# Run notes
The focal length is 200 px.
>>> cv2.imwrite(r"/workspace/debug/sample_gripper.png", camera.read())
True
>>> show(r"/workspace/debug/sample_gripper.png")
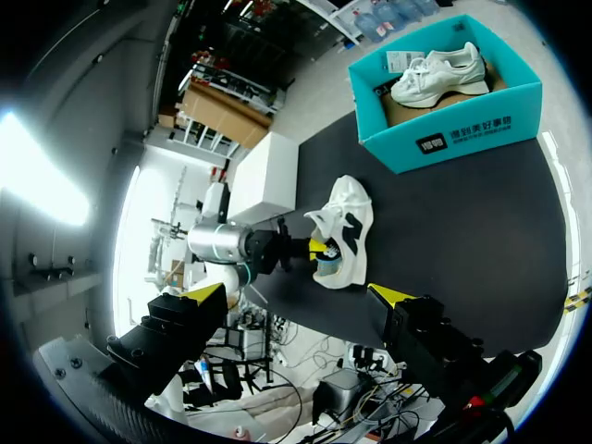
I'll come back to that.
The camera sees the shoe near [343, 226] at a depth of 0.425 meters.
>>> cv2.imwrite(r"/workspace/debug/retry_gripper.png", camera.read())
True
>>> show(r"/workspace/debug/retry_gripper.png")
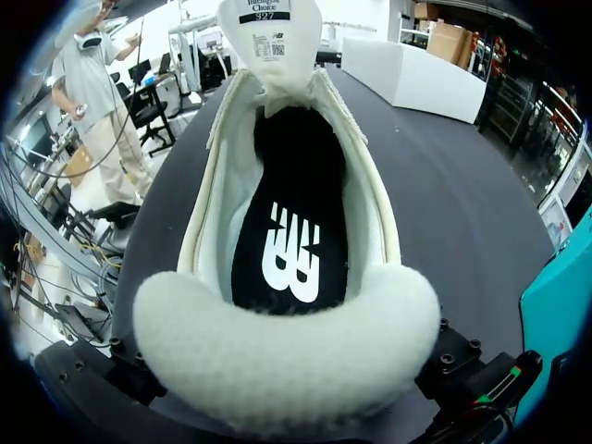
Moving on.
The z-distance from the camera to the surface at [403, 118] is 0.290 meters.
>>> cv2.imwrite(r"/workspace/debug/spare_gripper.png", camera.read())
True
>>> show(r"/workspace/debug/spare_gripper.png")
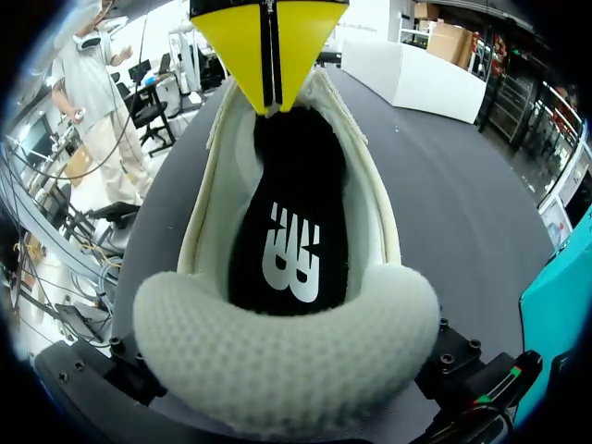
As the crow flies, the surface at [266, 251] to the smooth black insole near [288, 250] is 0.011 meters.
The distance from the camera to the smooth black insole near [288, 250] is 0.102 meters.
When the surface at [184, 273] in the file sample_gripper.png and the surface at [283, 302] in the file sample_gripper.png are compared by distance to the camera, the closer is the surface at [283, 302] in the file sample_gripper.png.
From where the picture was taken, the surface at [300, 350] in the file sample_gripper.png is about 1.514 meters away.
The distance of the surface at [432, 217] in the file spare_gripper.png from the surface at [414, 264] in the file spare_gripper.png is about 0.059 meters.
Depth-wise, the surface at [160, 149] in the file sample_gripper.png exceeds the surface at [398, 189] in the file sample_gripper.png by 3.459 meters.
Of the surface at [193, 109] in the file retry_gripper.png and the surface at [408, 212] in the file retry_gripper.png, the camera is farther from the surface at [193, 109] in the file retry_gripper.png.
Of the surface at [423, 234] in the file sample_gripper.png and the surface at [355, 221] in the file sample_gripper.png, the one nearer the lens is the surface at [423, 234] in the file sample_gripper.png.
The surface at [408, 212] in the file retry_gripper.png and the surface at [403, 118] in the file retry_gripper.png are 0.238 meters apart.
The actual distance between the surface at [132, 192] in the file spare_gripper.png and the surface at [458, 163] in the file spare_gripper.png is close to 1.525 meters.
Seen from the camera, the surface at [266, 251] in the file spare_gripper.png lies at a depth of 0.101 meters.
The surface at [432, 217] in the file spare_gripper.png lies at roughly 0.158 meters from the camera.
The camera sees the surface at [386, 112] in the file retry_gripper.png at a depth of 0.298 meters.
